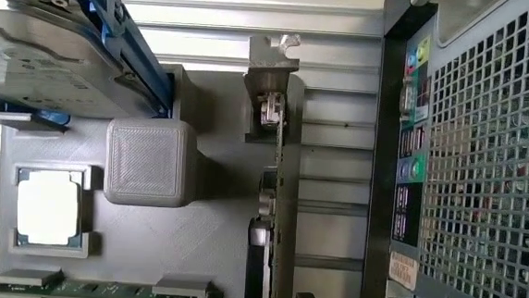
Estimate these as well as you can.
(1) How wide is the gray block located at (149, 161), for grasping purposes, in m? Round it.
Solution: 0.03 m, roughly.
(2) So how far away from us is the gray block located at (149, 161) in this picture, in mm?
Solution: Roughly 117 mm from the viewpoint.
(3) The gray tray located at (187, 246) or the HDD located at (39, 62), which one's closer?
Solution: The closer one is the HDD.
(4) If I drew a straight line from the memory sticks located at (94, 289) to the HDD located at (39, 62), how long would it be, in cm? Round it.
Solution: Around 15 cm, point to point.
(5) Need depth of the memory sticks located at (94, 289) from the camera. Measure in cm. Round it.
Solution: It's 25 cm away.
